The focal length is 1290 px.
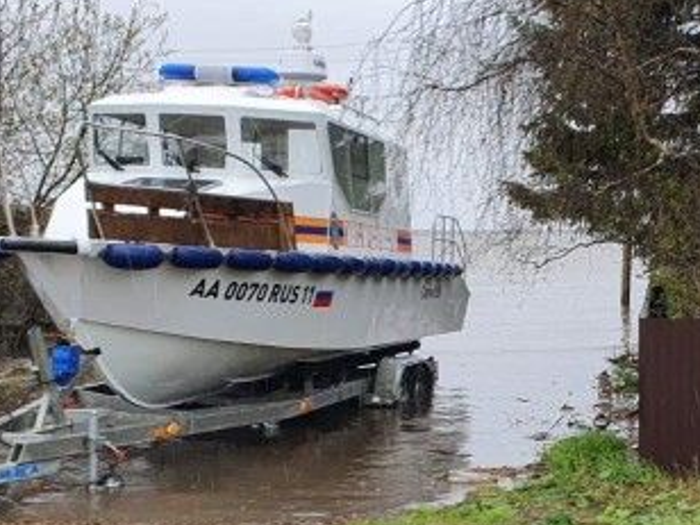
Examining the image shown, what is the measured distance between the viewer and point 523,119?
454 inches

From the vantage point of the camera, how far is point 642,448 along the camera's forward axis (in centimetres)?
1020

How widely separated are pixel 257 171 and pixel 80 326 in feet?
8.29

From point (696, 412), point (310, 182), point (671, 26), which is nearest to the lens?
point (696, 412)

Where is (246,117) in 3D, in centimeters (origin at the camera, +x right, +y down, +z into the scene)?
(-112, -158, 1428)

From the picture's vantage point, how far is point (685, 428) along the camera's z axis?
9860 mm

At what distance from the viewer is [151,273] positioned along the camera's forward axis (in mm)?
12039

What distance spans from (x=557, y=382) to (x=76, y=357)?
1042cm

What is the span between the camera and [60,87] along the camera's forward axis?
2241cm

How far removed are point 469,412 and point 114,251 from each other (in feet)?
21.6

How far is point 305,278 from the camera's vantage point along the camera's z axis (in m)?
13.5

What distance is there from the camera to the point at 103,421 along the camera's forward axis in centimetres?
1139

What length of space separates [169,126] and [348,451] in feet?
13.3

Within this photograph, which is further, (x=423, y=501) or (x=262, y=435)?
(x=262, y=435)

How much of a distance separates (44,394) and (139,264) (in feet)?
4.75

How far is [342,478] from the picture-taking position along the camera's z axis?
11.8m

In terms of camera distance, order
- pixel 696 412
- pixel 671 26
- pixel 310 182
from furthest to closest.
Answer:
pixel 310 182, pixel 671 26, pixel 696 412

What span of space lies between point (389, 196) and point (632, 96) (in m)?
5.47

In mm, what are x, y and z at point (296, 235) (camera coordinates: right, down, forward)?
(-563, -285, 13774)

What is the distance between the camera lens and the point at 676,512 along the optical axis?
345 inches

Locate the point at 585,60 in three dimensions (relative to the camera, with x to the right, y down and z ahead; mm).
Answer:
(2037, -1747, 11181)

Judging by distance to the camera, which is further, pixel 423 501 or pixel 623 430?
pixel 623 430
